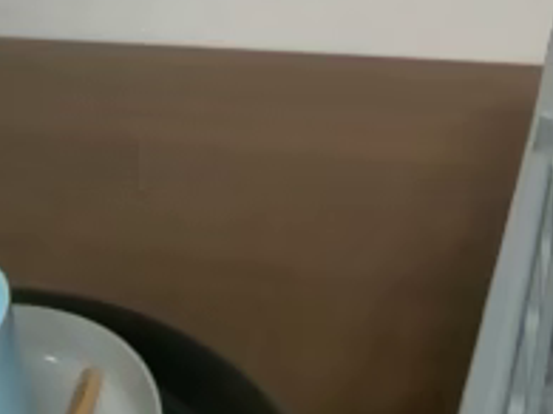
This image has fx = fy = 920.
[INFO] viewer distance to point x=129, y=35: 28.3 inches.
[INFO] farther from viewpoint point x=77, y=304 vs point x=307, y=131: Point x=307, y=131.
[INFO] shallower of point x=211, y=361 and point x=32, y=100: Point x=211, y=361.
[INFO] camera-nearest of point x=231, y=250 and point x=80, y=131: Point x=231, y=250.
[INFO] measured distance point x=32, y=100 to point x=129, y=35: 4.1 inches.
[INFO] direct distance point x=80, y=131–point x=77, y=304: 8.7 inches.
